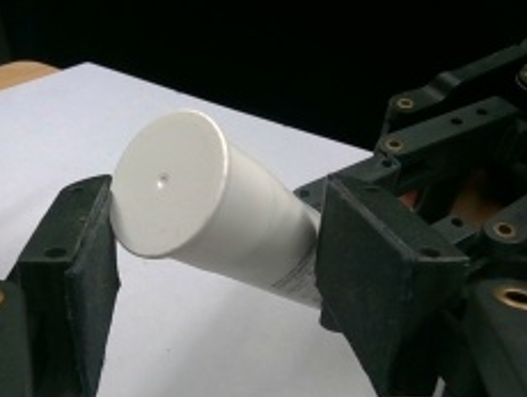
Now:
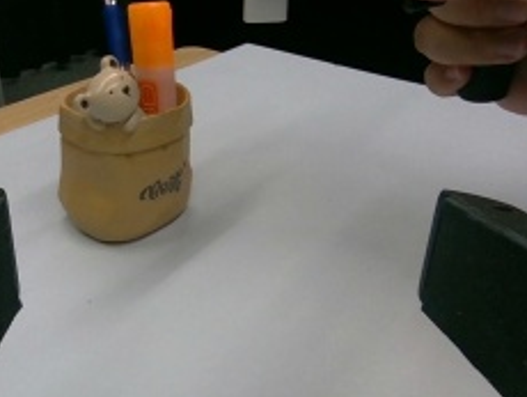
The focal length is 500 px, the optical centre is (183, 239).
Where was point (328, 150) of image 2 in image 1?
hidden
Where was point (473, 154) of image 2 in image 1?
hidden
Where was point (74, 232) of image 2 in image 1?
out of view
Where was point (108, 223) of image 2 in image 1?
out of view
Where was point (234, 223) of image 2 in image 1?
hidden
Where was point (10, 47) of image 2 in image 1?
out of view
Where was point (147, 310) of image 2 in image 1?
out of view
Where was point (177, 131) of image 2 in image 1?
out of view
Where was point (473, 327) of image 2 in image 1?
on the gripper
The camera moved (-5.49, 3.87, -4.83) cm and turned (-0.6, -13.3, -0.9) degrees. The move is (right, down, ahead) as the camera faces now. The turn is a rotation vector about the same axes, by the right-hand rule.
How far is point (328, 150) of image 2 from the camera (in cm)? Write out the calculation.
In image 1: hidden, so can't triangulate
Depth by eye: about 40.8 cm
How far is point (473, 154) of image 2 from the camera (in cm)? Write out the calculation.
In image 1: hidden, so can't triangulate
Depth by eye: about 40.2 cm
